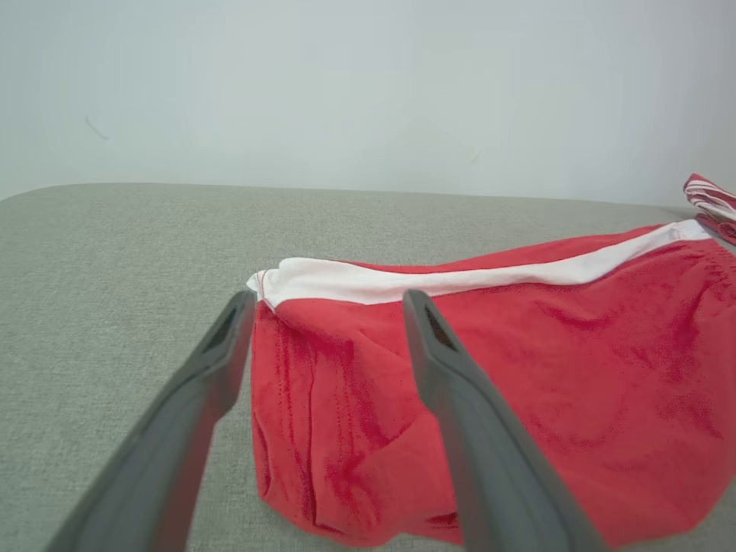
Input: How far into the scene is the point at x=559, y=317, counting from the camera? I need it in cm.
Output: About 22.8 cm from the camera.
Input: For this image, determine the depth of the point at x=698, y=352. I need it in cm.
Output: It's 20.3 cm away.
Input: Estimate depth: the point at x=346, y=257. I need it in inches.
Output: Roughly 11.0 in from the viewpoint.
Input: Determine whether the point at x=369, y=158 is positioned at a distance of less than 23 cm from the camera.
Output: no
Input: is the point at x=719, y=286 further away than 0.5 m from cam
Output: no
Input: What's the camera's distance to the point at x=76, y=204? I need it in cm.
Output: Somewhere near 32.1 cm.
